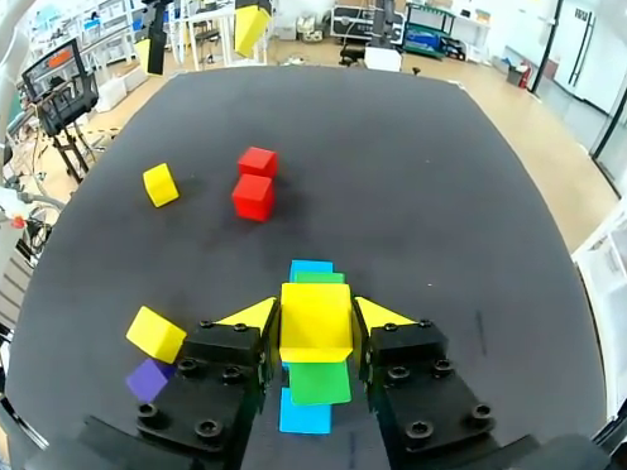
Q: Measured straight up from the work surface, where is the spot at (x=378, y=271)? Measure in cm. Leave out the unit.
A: 0.0
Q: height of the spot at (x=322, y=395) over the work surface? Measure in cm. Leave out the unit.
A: 6.1
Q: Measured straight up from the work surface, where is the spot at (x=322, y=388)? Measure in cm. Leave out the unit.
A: 6.1
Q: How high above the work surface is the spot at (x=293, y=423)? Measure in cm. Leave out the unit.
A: 3.1
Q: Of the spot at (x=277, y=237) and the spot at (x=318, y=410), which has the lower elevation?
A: spot at (x=277, y=237)
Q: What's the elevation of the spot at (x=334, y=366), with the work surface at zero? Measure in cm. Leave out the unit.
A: 6.1
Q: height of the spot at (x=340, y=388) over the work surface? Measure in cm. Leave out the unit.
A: 6.1
